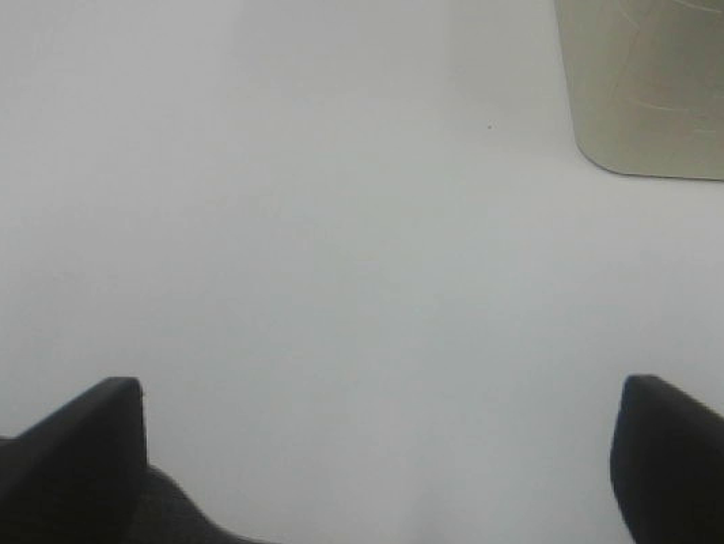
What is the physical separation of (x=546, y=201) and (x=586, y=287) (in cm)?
6.3

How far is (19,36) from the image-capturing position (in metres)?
0.502

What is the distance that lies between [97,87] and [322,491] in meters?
0.317

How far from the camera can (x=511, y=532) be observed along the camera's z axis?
32.1 cm

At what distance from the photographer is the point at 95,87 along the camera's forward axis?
1.551 ft

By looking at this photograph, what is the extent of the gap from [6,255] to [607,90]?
1.173 ft

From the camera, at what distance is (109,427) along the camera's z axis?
10.6 centimetres

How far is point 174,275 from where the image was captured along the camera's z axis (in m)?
0.394

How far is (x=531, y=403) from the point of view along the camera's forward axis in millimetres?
353

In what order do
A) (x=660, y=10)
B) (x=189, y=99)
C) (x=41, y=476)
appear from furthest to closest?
(x=189, y=99)
(x=660, y=10)
(x=41, y=476)

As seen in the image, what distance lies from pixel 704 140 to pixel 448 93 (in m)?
0.166

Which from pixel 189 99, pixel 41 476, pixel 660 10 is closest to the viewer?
pixel 41 476

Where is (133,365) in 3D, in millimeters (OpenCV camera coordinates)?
(-120, 49, 366)

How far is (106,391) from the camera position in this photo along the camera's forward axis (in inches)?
4.33

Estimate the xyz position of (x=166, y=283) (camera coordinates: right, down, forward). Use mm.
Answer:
(-111, 6, 392)

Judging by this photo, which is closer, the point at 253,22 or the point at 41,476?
the point at 41,476

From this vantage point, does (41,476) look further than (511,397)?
No

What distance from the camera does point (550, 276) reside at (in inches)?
15.48

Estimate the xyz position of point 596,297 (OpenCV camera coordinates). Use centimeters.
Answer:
(13.4, 1.4, 38.6)

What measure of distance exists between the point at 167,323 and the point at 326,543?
0.145 metres

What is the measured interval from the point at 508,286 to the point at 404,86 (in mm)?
170

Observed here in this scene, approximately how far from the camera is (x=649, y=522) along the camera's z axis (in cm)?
10.8
